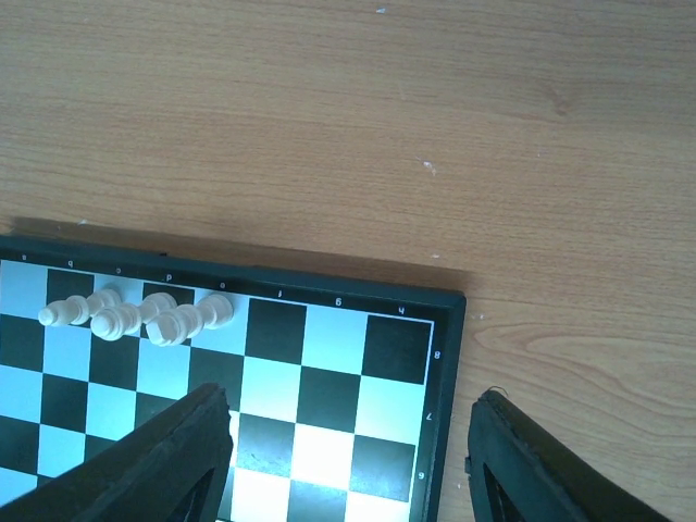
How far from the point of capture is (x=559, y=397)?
21.6cm

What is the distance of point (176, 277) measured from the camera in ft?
0.758

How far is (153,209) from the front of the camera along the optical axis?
249 mm

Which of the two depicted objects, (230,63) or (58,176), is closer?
(230,63)

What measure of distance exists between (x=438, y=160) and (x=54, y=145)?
0.757 feet

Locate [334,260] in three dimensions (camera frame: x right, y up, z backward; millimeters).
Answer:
(-8, 0, -232)

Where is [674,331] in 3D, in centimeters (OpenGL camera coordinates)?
(15.8, -3.4, -20.4)

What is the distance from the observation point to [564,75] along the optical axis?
20.6 centimetres

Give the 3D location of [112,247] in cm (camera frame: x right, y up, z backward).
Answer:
(-14.2, 0.8, -25.5)

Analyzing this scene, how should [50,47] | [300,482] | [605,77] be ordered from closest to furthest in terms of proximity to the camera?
[605,77], [300,482], [50,47]

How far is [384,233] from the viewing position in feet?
0.742

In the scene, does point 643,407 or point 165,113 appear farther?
point 165,113

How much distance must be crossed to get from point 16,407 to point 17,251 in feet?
0.310

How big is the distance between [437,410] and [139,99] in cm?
23.9

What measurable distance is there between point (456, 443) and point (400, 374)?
0.174ft

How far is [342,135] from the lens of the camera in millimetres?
227

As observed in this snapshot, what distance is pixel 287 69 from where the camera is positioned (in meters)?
0.230

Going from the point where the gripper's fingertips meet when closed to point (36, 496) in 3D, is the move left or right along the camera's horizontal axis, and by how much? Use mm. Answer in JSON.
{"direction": "left", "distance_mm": 39}

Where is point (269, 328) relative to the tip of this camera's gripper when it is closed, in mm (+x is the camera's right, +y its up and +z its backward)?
(-43, -2, -128)

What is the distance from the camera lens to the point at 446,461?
22.8 cm

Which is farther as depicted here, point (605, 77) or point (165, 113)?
point (165, 113)

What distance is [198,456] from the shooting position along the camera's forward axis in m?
0.076

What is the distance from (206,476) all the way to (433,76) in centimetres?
20.4

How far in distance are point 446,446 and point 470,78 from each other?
0.186 meters

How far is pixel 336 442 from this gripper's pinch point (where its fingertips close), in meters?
0.140

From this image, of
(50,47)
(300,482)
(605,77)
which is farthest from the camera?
(50,47)

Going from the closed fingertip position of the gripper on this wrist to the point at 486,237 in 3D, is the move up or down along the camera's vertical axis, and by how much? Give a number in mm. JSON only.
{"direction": "up", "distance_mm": 45}
